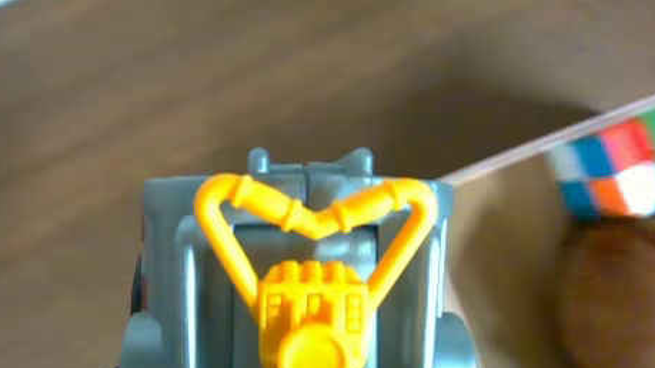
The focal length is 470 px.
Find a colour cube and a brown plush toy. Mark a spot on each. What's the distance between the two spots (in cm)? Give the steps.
Colour cube: pixel (634, 166), depth ≈ 24.8 cm
Brown plush toy: pixel (650, 270), depth ≈ 24.1 cm
Difference in the image plane ≈ 5.6 cm
Depth difference = 24.8 - 24.1 = 0.7 cm
Distance = √(difference in the image plane² + depth difference²) = √(5.6² + 0.7²) = 5.6 cm
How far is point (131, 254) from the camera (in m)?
0.29
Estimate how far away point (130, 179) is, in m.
0.29
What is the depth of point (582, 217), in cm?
28.6
